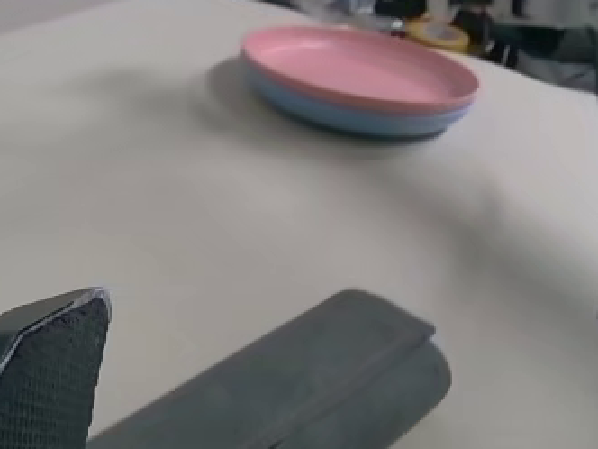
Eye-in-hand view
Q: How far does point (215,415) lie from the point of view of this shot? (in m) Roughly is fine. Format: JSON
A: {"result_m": 0.22}
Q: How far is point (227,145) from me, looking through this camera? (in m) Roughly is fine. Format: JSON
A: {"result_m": 0.48}
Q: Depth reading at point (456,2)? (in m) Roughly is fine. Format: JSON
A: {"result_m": 0.41}
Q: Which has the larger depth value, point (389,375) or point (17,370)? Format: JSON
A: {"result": "point (389,375)"}
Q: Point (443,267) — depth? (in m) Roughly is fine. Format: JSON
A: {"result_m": 0.39}
